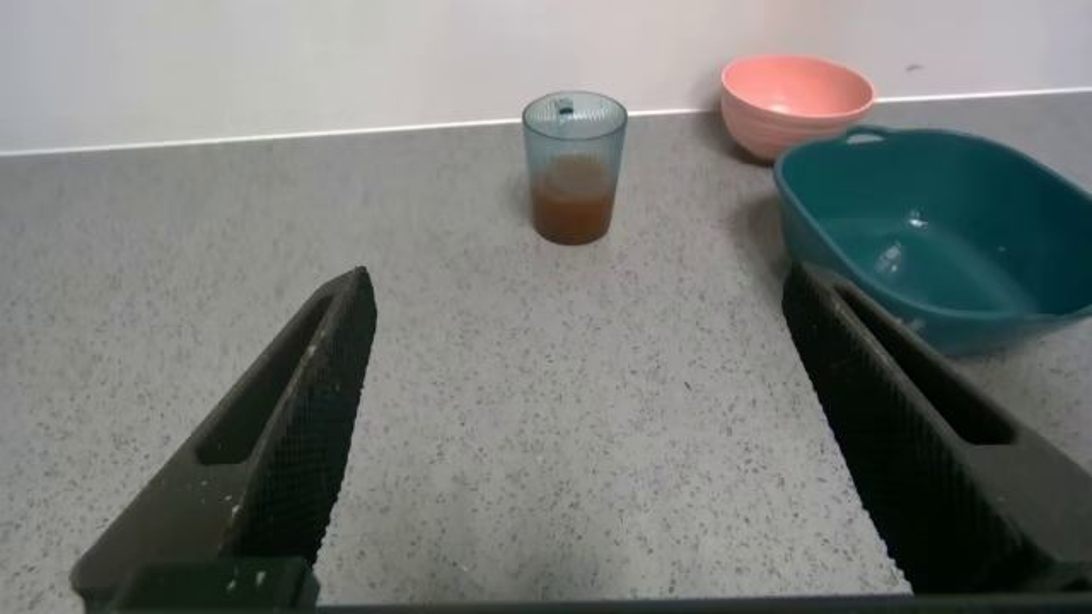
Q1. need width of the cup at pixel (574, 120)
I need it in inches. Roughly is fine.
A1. My estimate is 3 in.

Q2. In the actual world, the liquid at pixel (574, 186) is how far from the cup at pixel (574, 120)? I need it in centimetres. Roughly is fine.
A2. roughly 8 cm

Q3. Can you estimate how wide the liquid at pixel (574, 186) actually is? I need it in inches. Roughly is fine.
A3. 3 in, roughly.

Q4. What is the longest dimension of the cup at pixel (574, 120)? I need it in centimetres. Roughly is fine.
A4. I make the cup at pixel (574, 120) about 13 cm.

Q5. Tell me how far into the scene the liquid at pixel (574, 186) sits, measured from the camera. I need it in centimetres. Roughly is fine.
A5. That's 44 cm.

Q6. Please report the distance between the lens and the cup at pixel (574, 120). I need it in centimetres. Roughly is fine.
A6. About 48 cm.

